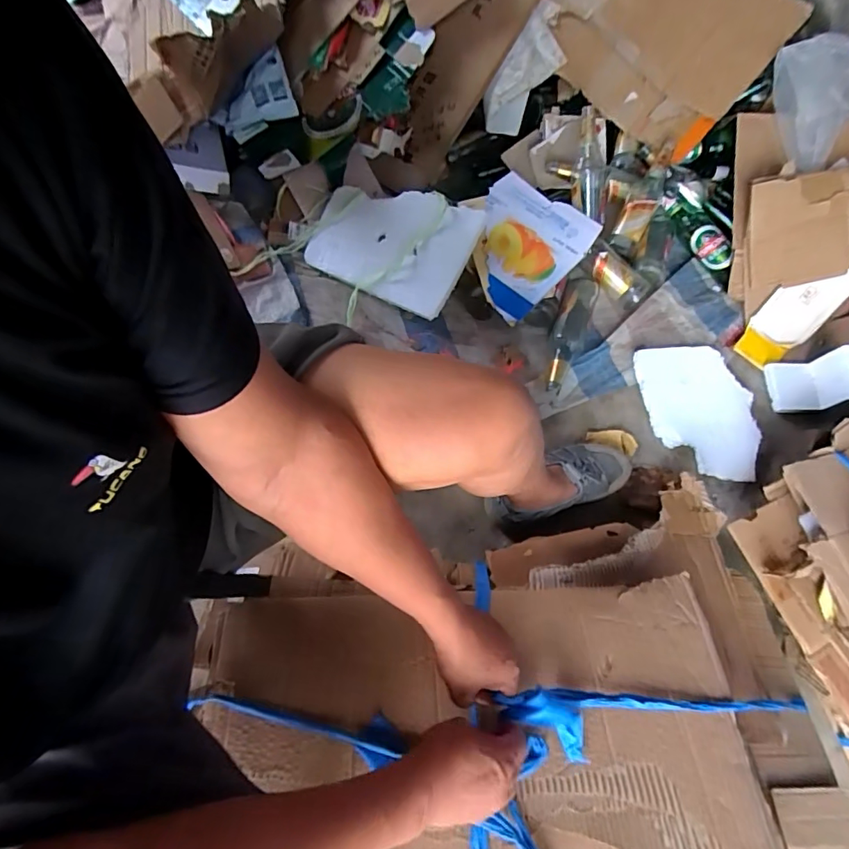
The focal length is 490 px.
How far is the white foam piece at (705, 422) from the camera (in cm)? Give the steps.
Edge pixels: (705, 345), (705, 476)
Real size: about 25.3 cm
Apparent size = 476 - 345 = 131 px
Depth = focal length * real size / apparent size = 490 * 25.3 / 131 = 94.6 cm
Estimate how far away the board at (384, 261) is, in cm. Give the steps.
Edge pixels: (326, 206), (462, 269)
Real size: about 32.3 cm
Apparent size = sqrt((462 - 326)^2 + (269 - 206)^2) = 150 px
Depth = focal length * real size / apparent size = 490 * 32.3 / 150 = 105.5 cm
